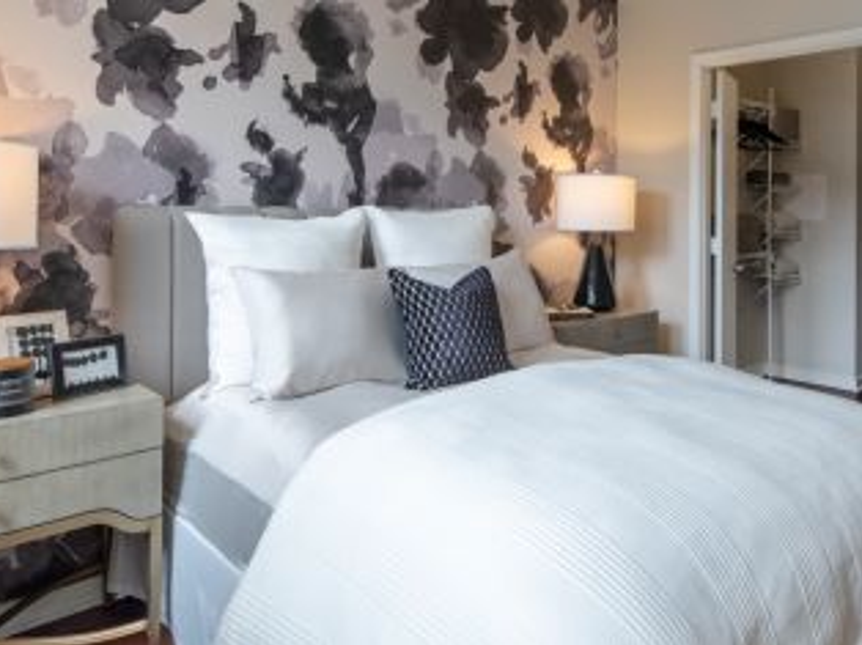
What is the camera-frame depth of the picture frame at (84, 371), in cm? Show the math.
Opposite edges: (50, 366), (127, 366)
Actual size parallel to the image plane ≈ 19.4 cm
Size in the image = 127 - 50 = 77 px
Focal length ≈ 800 px
Distance from the camera = focal length × actual size / size in the image = 800 × 19.4 / 77 = 201.6 cm
